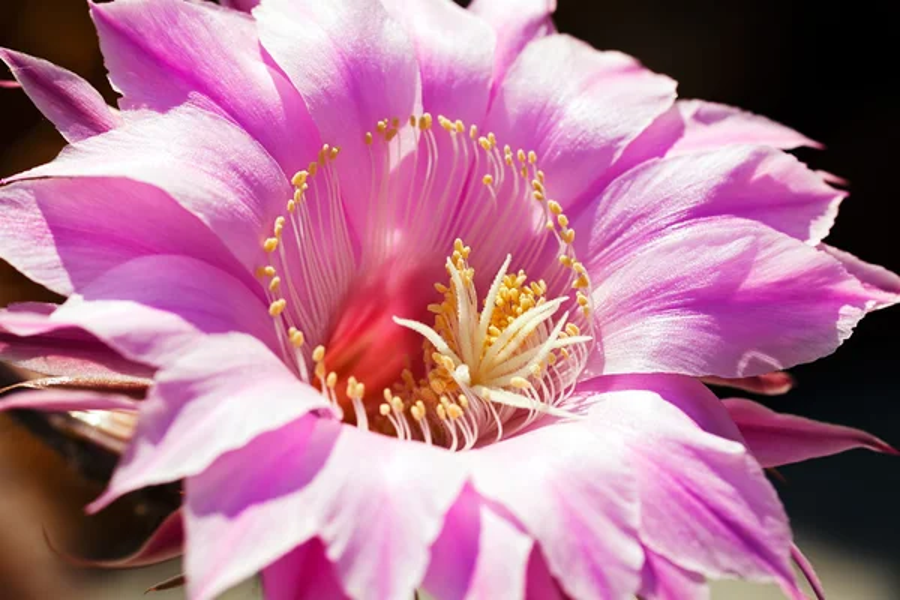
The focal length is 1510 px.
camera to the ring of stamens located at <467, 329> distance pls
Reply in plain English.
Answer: Maybe 17.2 cm.
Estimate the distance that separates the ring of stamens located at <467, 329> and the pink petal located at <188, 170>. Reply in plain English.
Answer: Just about 4.1 cm.
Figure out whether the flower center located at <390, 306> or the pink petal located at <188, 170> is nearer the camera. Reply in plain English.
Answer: I'd say the pink petal.
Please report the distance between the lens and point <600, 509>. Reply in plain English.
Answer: Looks like 14.0 cm.
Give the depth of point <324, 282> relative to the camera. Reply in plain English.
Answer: Around 17.0 cm.
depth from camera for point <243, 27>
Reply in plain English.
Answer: The camera is 16.0 cm from point <243, 27>.
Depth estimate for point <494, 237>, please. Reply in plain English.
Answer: Its depth is about 17.8 cm.
